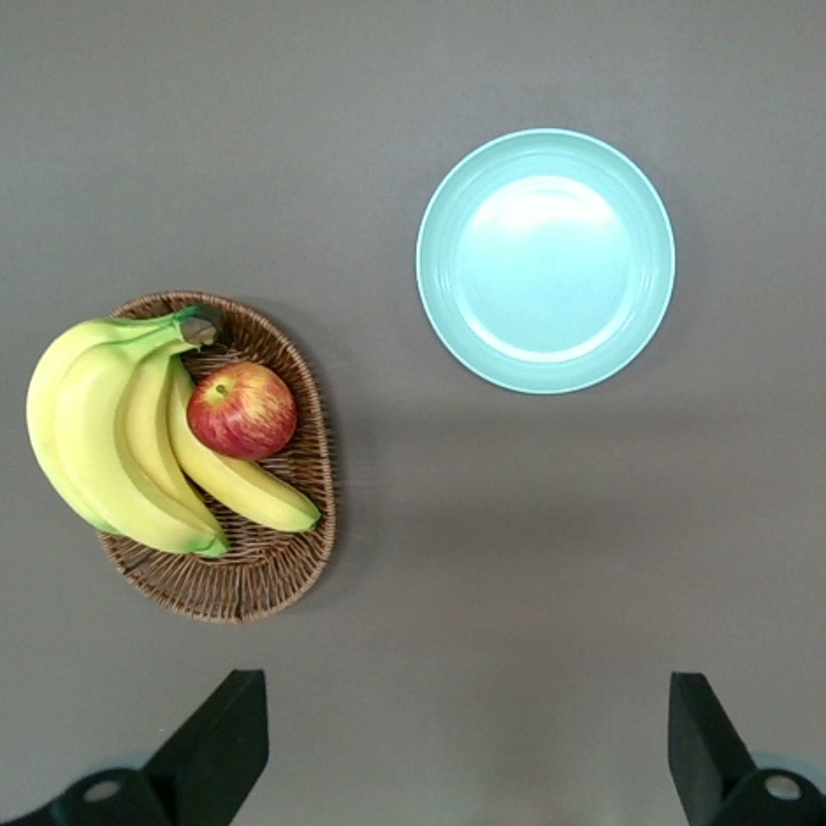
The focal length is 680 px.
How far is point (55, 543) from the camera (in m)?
0.606
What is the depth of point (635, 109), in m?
0.517
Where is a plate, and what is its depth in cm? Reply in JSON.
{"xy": [545, 262], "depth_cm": 54.0}
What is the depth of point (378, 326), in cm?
55.7
